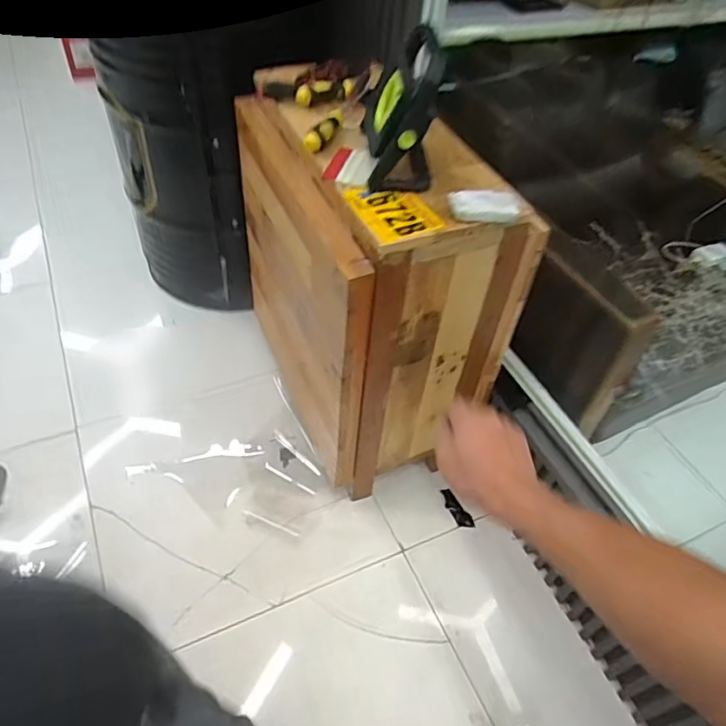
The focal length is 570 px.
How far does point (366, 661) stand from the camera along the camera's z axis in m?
1.131

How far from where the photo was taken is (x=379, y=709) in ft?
3.531

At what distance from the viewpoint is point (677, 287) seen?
1453 mm

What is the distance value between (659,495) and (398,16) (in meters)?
1.311

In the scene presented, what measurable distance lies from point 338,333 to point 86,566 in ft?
2.478

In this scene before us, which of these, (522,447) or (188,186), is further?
(188,186)

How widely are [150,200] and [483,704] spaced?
1.420 metres

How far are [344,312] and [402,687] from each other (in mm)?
742

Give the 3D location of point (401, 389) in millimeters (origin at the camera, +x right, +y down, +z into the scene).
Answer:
(74, 50, 1087)

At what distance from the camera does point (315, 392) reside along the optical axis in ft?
3.918

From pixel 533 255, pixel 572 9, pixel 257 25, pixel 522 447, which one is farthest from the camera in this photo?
pixel 572 9

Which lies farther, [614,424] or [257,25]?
[614,424]

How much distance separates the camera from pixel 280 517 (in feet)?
4.194

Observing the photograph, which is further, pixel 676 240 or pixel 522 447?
pixel 676 240

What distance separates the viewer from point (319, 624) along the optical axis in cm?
117.0

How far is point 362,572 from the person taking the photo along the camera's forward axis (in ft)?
4.039

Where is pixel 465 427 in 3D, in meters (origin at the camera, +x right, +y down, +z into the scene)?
(0.103, 0.065, 0.570)

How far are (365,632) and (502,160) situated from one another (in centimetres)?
107.2

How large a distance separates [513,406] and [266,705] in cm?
75.9

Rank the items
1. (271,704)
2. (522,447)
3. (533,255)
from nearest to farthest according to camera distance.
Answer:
1. (522,447)
2. (533,255)
3. (271,704)

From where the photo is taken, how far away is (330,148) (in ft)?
3.107

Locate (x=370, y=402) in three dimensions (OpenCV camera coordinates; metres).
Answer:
(0.014, 0.075, 1.085)

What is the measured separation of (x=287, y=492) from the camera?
1.325 m
